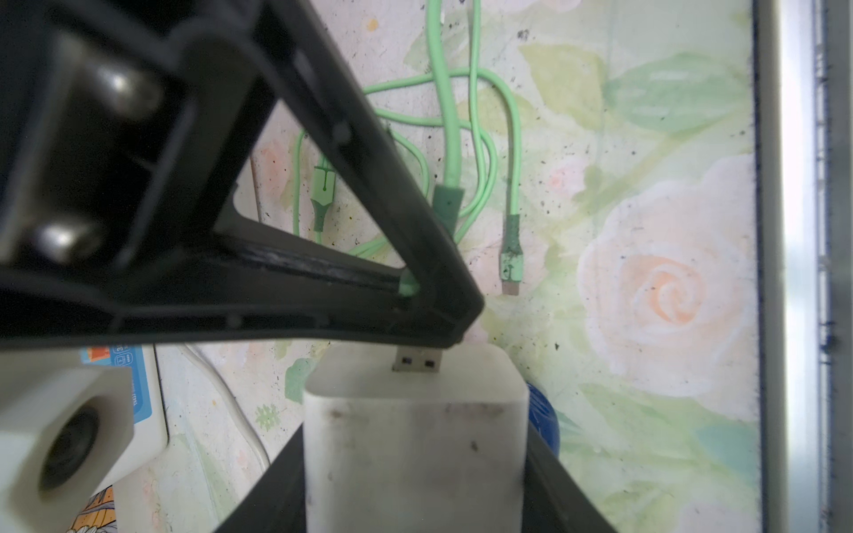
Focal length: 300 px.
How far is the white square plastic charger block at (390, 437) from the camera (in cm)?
6.9
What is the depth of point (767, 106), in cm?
10.9
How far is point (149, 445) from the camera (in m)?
0.335
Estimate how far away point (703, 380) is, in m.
0.124
